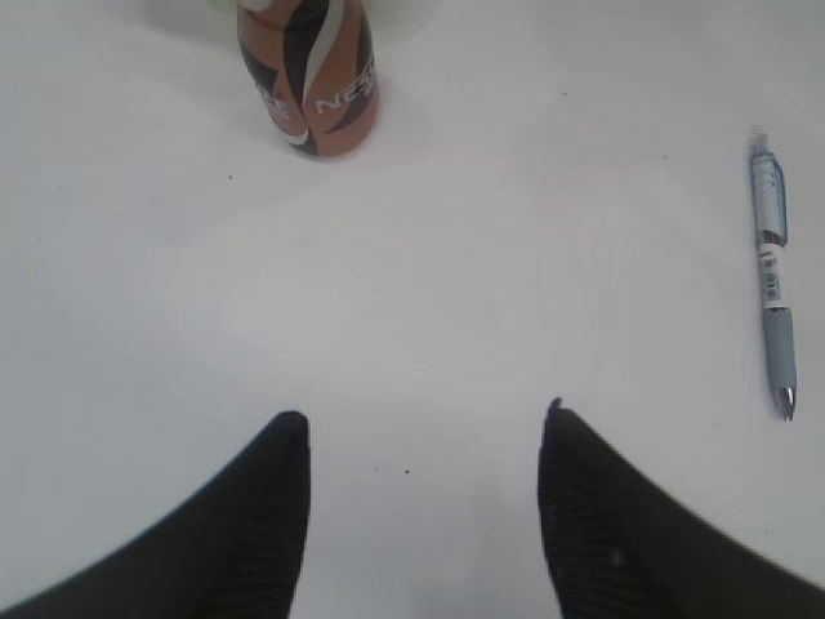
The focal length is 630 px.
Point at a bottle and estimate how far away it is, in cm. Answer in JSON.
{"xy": [304, 48], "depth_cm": 24.9}
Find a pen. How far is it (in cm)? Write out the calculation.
Pixel: (766, 170)
Edge pixels: (764, 134), (787, 419)
Apparent size = √((787 - 764)² + (419 - 134)²) = 286 px
Physical size ≈ 15.1 cm
Depth = focal length × physical size / apparent size = 630 × 15.1 / 286 = 33.3 cm
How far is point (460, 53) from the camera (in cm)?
35.9
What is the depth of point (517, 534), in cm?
31.1
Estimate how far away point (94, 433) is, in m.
0.318
